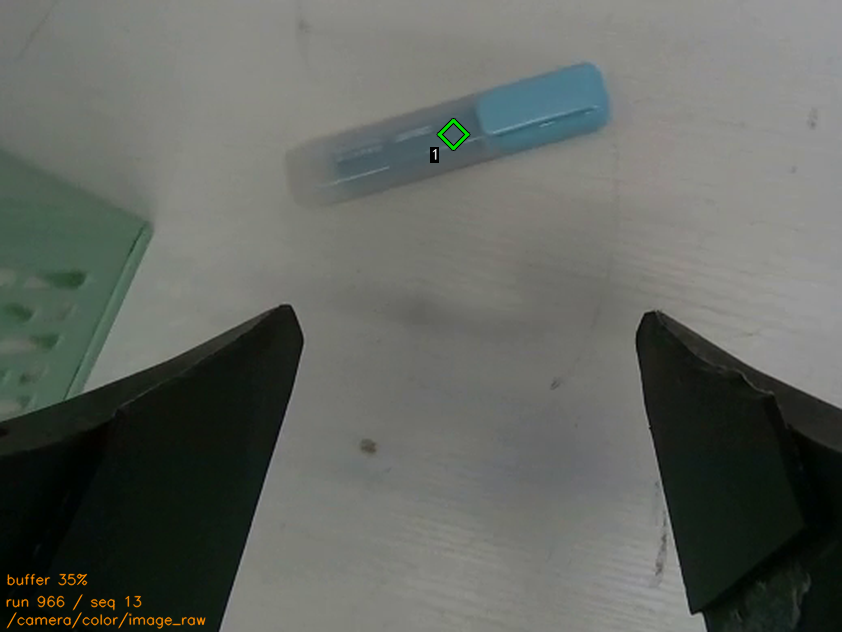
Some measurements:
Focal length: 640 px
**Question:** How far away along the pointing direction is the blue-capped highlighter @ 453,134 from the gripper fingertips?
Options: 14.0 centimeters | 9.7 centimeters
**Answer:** 9.7 centimeters

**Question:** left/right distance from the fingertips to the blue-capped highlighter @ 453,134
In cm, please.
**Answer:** left by 0.9 centimeters

